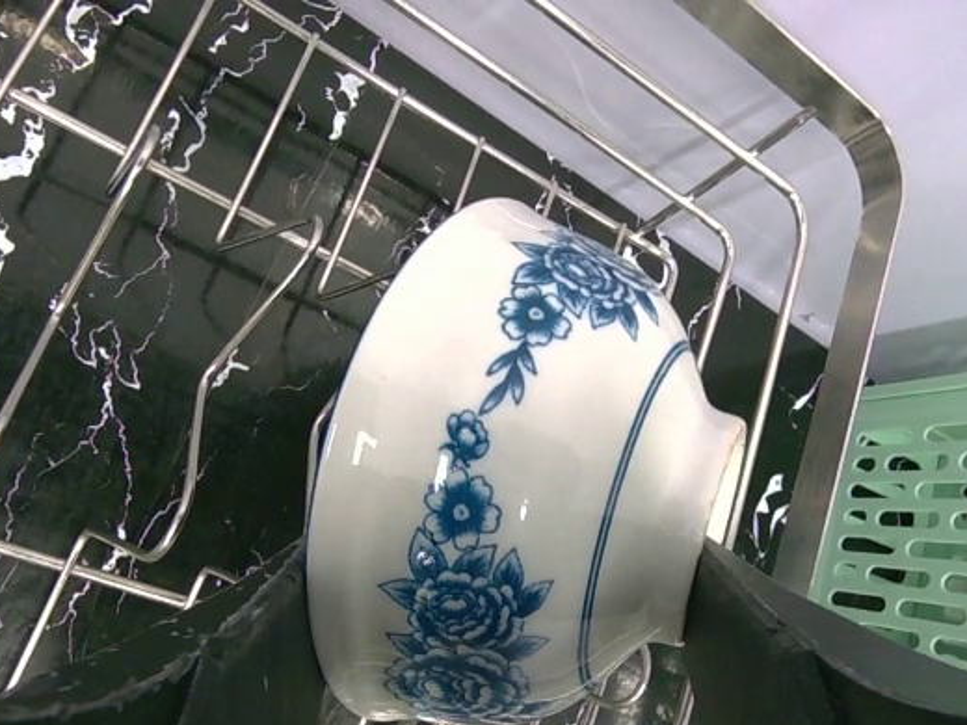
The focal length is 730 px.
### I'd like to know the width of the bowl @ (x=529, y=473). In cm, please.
Approx. 6.7 cm

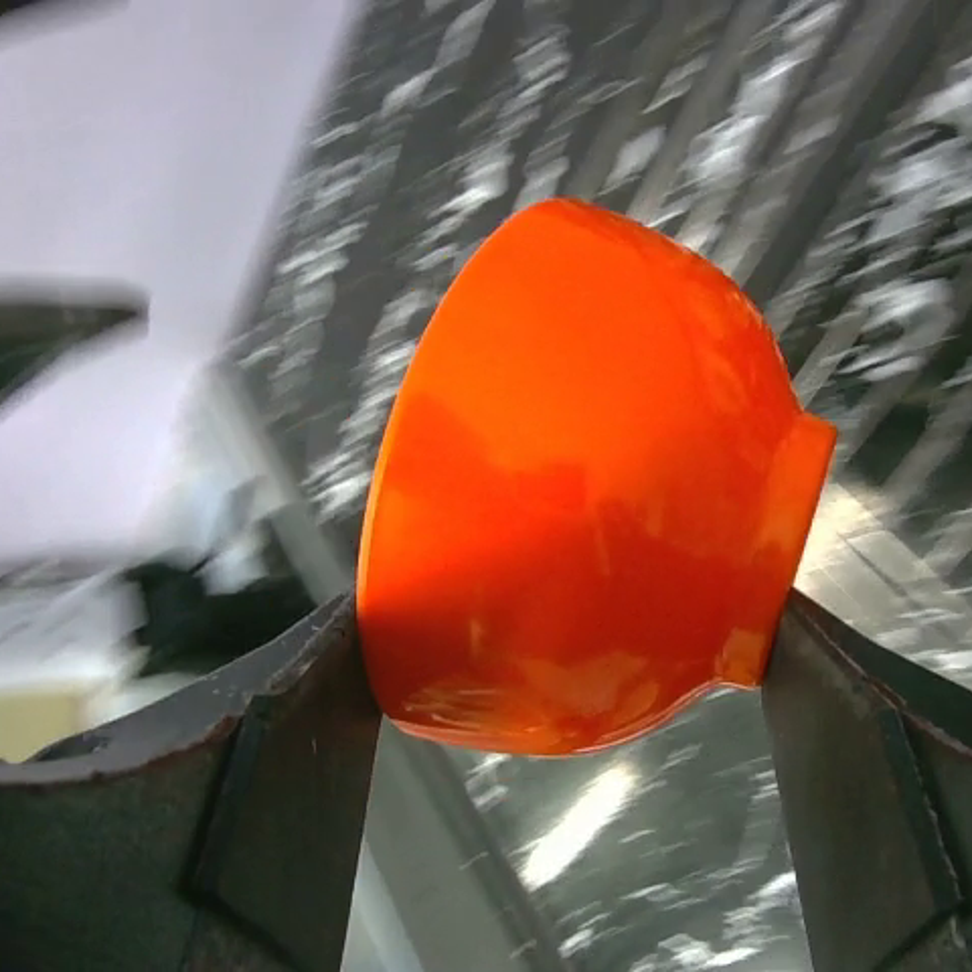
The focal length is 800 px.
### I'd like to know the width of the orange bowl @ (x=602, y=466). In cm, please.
Approx. 6.7 cm

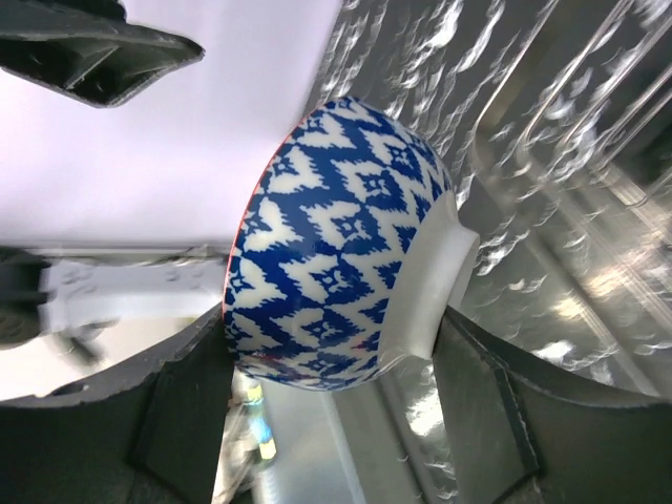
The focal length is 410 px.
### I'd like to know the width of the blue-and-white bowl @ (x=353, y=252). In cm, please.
Approx. 6.6 cm

